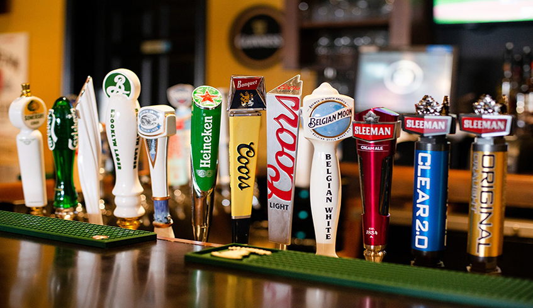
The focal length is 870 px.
Is the green tap handle at (204, 156)'s width under 0.27 ft?
(a) No
(b) Yes
Answer: (b) Yes
Please tell me how long the green tap handle at (204, 156) is.
(a) 0.5 ft
(b) 0.9 ft
Answer: (b) 0.9 ft
The white ceramic tap handle at (325, 160): how long?
(a) 0.4 ft
(b) 1.4 ft
(c) 0.6 ft
(d) 0.9 ft
Answer: (d) 0.9 ft
Length of the somersby tap handle at (30, 147)?
(a) 0.9 ft
(b) 1.8 ft
Answer: (a) 0.9 ft
